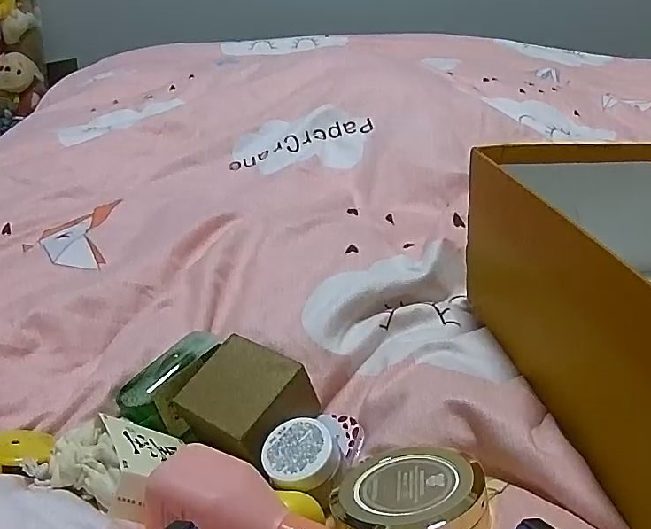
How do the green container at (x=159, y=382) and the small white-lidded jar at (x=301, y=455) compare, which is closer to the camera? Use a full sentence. For the green container at (x=159, y=382) versus the small white-lidded jar at (x=301, y=455), closer to the camera is the small white-lidded jar.
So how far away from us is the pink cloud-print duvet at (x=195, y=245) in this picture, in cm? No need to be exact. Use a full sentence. As far as I can tell, the pink cloud-print duvet at (x=195, y=245) is 56 cm from the camera.
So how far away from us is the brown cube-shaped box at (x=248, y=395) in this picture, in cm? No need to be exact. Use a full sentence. From where the picture was taken, the brown cube-shaped box at (x=248, y=395) is about 37 cm away.
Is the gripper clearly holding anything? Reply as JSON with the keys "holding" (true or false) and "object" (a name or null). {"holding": false, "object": null}
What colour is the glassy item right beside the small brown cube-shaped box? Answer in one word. Green
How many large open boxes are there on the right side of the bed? Just one
